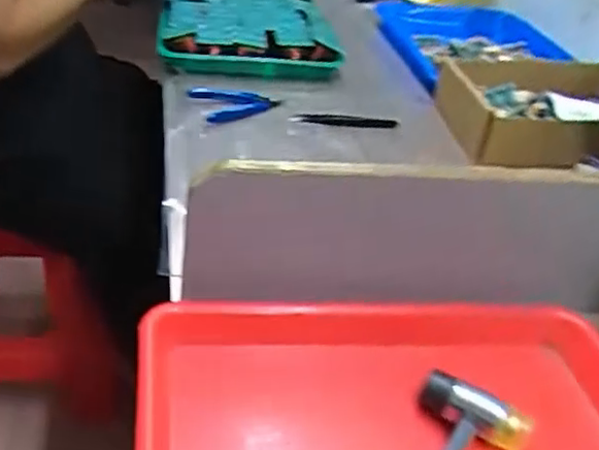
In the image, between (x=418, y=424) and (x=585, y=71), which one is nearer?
(x=418, y=424)

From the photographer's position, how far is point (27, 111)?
850 mm

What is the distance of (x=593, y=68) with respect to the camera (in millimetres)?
881

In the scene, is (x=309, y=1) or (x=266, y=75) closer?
(x=266, y=75)

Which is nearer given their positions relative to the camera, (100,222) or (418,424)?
(418,424)

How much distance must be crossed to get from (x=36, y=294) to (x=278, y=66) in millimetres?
861

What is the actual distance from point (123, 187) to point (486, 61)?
20.39 inches

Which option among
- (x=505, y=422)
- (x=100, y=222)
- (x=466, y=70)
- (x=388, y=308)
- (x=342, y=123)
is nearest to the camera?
(x=505, y=422)

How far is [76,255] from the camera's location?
3.502ft

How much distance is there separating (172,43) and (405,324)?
0.518 metres

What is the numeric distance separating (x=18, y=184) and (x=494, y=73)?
0.685 meters

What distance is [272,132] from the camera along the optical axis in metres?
0.771

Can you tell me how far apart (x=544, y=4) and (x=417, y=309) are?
905 mm

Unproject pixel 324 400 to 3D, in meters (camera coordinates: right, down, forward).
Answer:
(0.016, 0.119, 0.445)

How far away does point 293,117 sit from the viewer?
775 mm

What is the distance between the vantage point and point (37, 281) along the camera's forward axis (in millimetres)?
1390

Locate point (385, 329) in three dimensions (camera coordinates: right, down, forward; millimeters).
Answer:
(61, 76, 486)

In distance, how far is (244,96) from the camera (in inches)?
31.43

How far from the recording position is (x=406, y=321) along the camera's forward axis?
490mm

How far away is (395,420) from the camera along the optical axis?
0.446 m

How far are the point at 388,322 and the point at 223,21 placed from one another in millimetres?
535

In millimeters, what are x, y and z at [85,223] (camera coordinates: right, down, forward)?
(-334, -3, 1006)

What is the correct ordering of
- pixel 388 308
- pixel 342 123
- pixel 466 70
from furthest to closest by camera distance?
pixel 466 70, pixel 342 123, pixel 388 308
